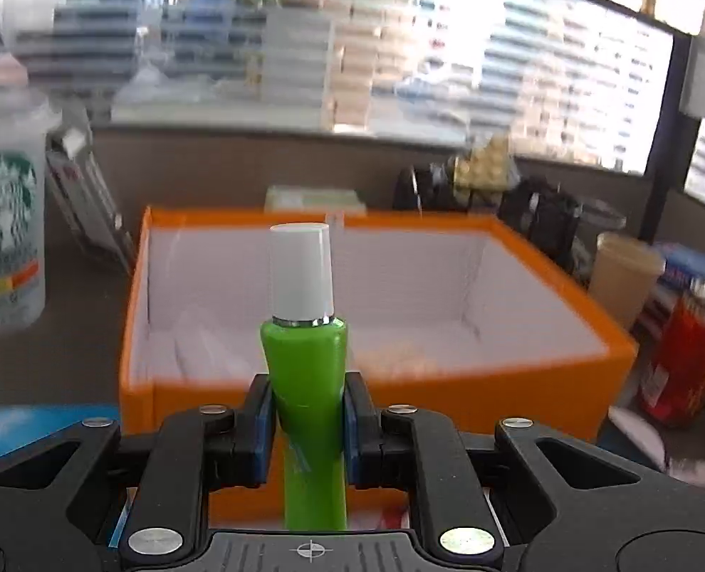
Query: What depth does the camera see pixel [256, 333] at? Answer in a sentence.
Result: I'd say 426 mm.
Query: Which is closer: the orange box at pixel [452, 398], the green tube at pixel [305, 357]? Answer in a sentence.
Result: It looks like the green tube is nearer.
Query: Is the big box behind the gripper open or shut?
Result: Open at the top
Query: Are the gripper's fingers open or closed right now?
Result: The gripper is closed around a green tube.
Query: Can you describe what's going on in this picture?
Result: A black two-fingered gripper holds a green tube with a white cap in front of an open orange box with a white interior. Around the box are a clear plastic cup, a paper cup, a red can and other clutter. Bright windows with blinds run along the back.
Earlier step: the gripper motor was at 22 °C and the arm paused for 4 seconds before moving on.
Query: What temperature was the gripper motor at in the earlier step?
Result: 22 °C
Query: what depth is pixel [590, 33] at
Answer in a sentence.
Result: It's roughly 545 mm from the lens.
